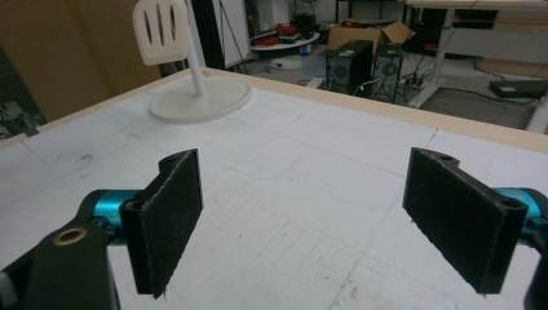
What's the range from the camera to the point at (x=350, y=213)?
29.7 cm

What distance is the point at (x=252, y=123) from the camera at?
48.2 cm

Is the point at (x=331, y=209) more in the foreground than the point at (x=184, y=283)? Write 1 for yes and 0 for no.
0

Check the photo: how much farther is the point at (x=20, y=92) than the point at (x=58, y=41)?
53.8 cm

Determine whether the point at (x=352, y=103) is located at a distance greater than 40 cm from the camera. Write 1 for yes and 0 for no.
1

Let me check the distance from the point at (x=58, y=41) to the point at (x=331, y=209).
185.0 cm

